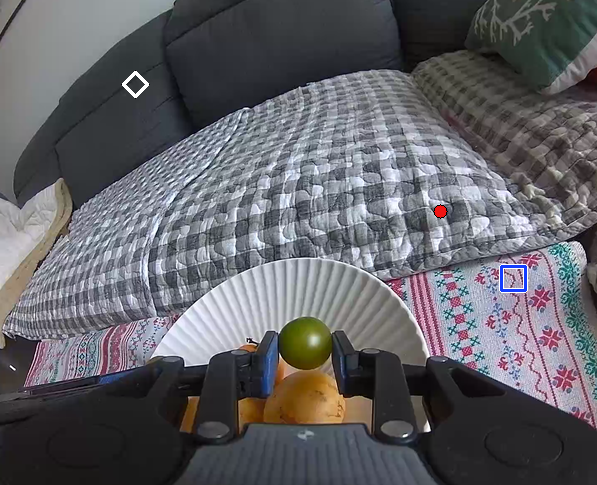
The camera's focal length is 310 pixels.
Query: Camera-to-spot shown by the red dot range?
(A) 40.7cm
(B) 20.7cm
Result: B
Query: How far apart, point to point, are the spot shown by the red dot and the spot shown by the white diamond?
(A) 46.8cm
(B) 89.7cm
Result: B
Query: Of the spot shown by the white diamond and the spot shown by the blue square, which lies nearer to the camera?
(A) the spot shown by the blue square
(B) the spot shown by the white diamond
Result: A
